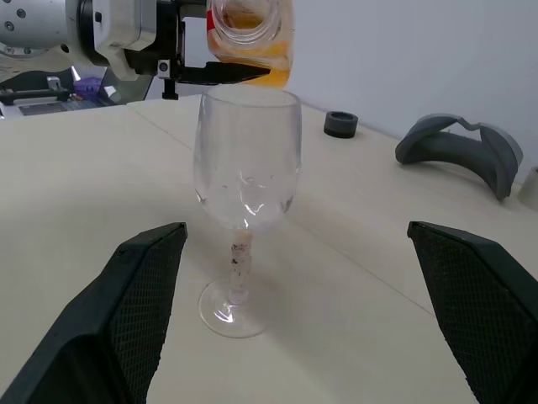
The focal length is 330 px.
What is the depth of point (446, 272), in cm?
8.3
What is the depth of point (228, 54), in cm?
23.5
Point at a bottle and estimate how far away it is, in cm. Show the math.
Position in the image: (250, 33)
Edge pixels: (208, 43), (292, 43)
Size in the image = 292 - 208 = 84 px
Real size ~ 5.9 cm
Depth = focal length * real size / size in the image = 330 * 5.9 / 84 = 23.2 cm
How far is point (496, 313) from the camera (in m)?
0.065
